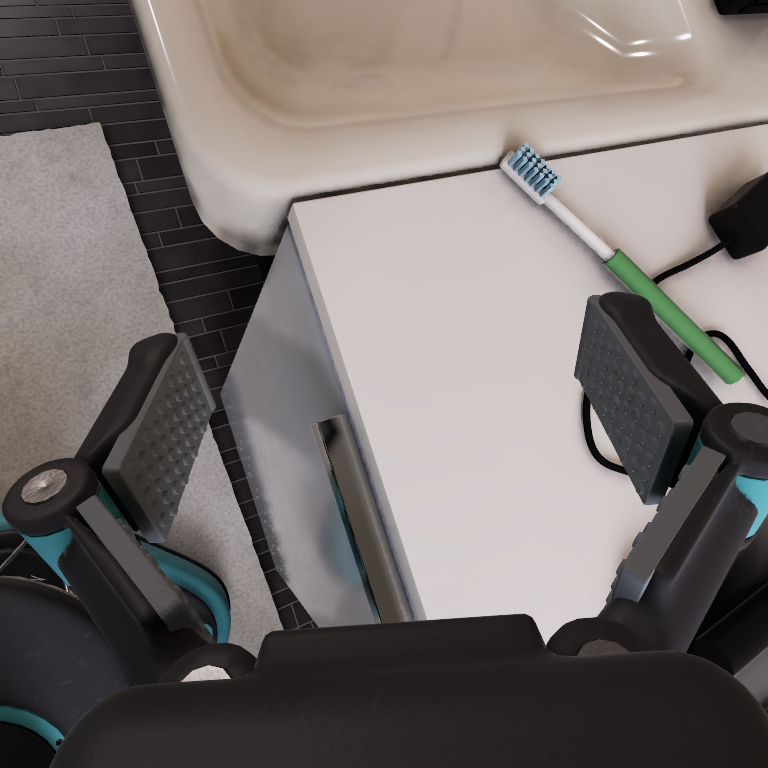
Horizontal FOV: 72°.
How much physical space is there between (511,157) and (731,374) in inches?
6.91

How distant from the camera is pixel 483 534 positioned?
25.6 cm

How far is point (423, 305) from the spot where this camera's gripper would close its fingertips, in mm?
130

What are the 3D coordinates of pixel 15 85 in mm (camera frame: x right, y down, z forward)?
(-662, -536, 953)

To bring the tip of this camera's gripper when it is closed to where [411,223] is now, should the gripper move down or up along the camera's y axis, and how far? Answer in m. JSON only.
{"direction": "up", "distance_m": 0.072}

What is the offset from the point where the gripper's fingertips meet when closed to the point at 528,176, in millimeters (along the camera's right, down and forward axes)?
(75, -101, 144)

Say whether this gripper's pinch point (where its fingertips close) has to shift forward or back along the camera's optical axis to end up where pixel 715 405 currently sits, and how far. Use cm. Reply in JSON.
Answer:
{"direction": "back", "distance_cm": 4.1}

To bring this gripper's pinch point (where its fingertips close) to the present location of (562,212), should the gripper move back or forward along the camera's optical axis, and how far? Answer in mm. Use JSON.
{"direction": "forward", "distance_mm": 152}

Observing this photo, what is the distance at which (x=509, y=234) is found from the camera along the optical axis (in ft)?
0.93

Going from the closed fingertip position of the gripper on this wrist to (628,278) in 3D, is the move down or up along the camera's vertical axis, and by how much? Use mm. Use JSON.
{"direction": "up", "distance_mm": 50}

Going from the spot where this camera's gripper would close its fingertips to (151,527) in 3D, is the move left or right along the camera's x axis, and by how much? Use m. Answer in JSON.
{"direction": "left", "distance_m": 0.049}

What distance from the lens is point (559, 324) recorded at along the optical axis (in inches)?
11.33

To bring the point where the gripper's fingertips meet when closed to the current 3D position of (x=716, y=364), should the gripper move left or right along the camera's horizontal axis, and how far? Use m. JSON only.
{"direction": "right", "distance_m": 0.189}

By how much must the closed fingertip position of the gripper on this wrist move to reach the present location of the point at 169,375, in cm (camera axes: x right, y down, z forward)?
(-4.9, 0.6, -1.7)

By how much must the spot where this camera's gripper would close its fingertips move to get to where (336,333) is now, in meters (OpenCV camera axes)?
(-0.023, -0.015, 0.109)

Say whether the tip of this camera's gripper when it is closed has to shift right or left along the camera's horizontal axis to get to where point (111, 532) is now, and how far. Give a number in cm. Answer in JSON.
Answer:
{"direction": "left", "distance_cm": 4.5}

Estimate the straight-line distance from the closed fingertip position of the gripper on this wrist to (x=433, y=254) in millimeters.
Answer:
145

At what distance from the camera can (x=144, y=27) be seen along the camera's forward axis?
0.24m
